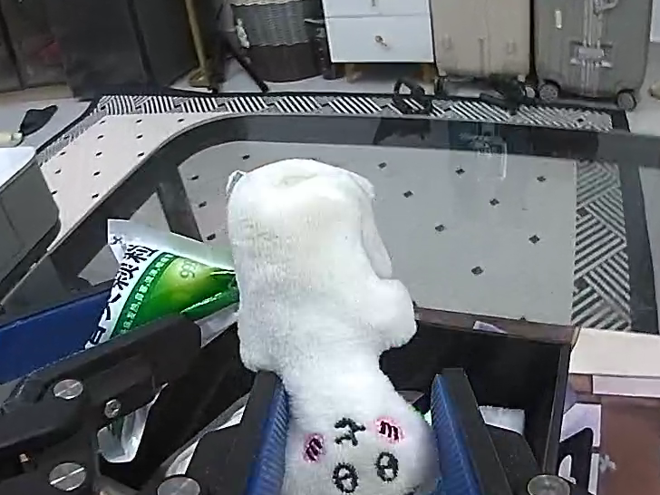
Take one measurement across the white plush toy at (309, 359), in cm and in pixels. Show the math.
Real size ~ 3.3 cm
Edges: (251, 369), (403, 344)
Size in pixels = sqrt((403 - 251)**2 + (369 - 344)**2) = 154 px
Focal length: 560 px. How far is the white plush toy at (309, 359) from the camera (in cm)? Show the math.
Depth = focal length * real size / size in pixels = 560 * 3.3 / 154 = 12.0 cm
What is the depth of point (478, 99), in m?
1.62
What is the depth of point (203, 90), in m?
2.00
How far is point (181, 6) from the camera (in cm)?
195.6
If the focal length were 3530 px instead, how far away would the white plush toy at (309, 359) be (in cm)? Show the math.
Depth = focal length * real size / size in pixels = 3530 * 3.3 / 154 = 75.6 cm
